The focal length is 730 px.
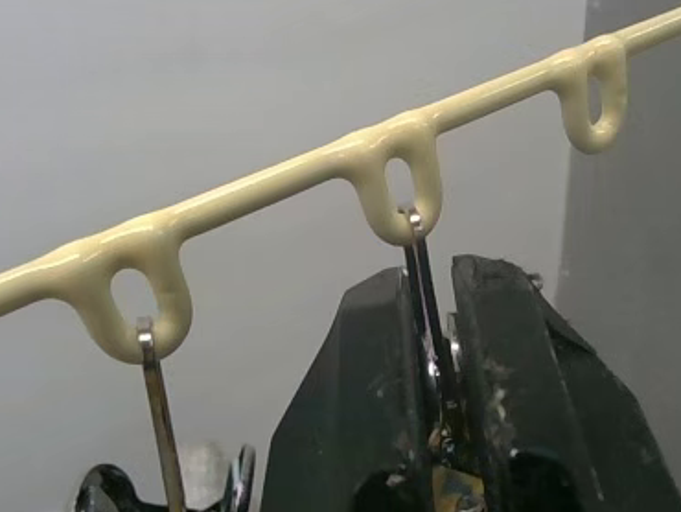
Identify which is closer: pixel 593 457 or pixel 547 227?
pixel 593 457

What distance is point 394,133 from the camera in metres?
0.11

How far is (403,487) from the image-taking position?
64 mm

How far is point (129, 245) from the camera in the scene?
10.3 centimetres

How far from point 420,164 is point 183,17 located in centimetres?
60.5

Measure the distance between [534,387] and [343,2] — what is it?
0.67 meters

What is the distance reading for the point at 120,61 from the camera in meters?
0.66

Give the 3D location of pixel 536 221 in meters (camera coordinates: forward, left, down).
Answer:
(0.840, -0.231, -0.040)

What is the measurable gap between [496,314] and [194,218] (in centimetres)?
4.6

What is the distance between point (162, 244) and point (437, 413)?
0.04 m

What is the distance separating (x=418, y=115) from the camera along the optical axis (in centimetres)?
11.4

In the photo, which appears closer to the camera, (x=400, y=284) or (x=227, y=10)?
(x=400, y=284)

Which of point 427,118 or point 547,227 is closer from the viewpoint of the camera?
point 427,118

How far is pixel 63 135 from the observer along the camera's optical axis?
0.66 m

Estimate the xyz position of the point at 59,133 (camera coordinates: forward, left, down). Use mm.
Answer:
(660, 250, -110)

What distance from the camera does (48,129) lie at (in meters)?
0.66

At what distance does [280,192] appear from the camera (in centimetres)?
10.9

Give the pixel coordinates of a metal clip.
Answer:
[422, 269]
